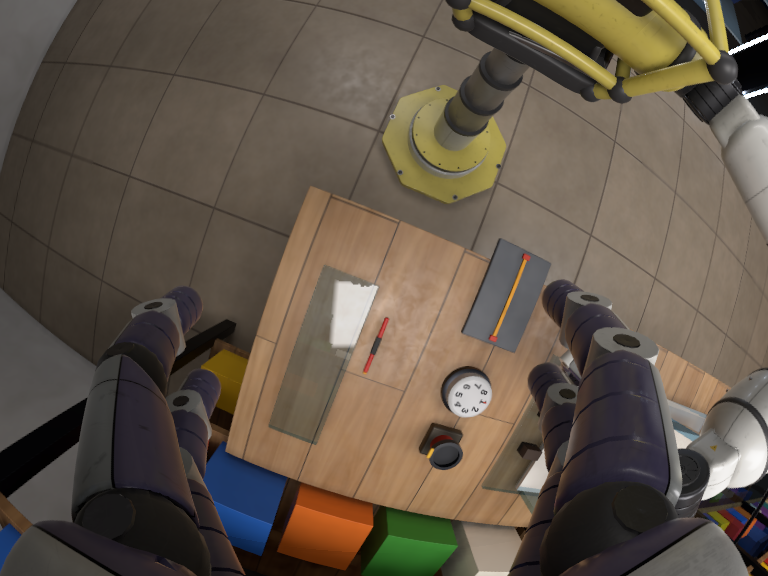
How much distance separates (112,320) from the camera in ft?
4.936

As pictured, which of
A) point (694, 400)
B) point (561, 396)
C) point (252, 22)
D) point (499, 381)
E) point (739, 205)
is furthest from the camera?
point (739, 205)

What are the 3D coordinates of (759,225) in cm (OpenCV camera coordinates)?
(70.4, -11.7, 33.7)

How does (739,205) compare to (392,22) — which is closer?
(392,22)

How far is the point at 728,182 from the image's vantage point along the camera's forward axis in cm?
159.6

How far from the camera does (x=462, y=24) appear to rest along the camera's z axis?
19.16 inches

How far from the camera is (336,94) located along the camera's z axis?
1.436m

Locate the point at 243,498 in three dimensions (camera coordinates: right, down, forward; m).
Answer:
(-0.317, 0.475, 0.611)

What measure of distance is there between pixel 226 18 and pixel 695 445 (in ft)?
7.898

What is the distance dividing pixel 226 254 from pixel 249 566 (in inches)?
53.45

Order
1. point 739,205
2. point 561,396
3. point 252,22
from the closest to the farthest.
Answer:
point 561,396, point 252,22, point 739,205

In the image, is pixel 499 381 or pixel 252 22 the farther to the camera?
pixel 252 22

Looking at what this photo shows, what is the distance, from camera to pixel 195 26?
4.340 ft

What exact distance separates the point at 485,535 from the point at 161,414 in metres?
1.012

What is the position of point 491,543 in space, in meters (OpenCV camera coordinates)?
(0.300, 0.712, 0.717)

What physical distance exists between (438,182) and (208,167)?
1126 mm

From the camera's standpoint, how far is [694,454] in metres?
0.248

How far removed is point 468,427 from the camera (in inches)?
29.24

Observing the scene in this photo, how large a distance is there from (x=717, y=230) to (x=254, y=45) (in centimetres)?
333.6

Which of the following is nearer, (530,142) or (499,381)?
(499,381)

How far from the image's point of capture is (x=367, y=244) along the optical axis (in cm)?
68.0

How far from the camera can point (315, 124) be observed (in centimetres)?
145.1

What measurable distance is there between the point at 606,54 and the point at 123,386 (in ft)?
2.799
